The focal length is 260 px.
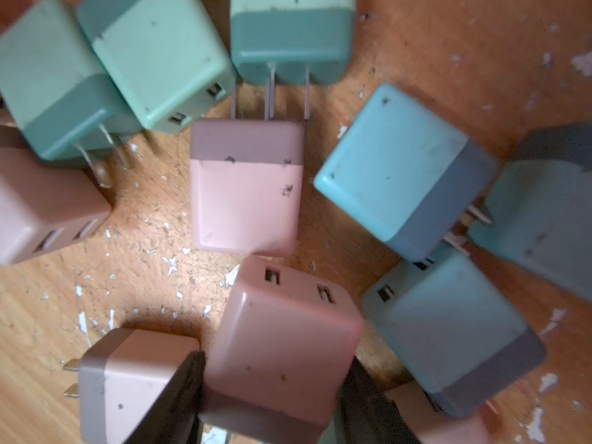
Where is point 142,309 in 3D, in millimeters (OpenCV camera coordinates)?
(-79, 41, 126)

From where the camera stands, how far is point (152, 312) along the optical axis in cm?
12.6

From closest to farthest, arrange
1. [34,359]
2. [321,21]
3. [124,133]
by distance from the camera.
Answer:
1. [321,21]
2. [124,133]
3. [34,359]

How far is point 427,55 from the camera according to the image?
0.354 feet

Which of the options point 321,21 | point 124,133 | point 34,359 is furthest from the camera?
point 34,359

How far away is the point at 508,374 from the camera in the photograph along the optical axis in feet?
0.323

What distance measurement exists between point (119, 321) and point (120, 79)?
10.9cm

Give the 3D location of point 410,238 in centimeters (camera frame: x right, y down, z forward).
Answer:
(3.8, 0.5, 9.2)

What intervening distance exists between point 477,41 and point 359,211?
3.18 inches

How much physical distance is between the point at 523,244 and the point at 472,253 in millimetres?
27

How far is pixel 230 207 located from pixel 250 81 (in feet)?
0.157

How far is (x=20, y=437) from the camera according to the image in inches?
5.45

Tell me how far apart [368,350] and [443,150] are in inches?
3.44

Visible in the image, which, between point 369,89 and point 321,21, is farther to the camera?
point 369,89

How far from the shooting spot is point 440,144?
0.087 meters

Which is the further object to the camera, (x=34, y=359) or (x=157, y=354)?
(x=34, y=359)

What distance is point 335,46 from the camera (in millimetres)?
83

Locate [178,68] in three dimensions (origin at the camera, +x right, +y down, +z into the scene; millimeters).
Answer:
(-41, -49, 84)

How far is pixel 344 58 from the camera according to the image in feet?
0.279

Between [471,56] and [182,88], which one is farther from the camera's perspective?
[471,56]

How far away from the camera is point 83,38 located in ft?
0.277

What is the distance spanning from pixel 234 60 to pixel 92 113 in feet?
0.181

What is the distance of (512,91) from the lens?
0.110 metres
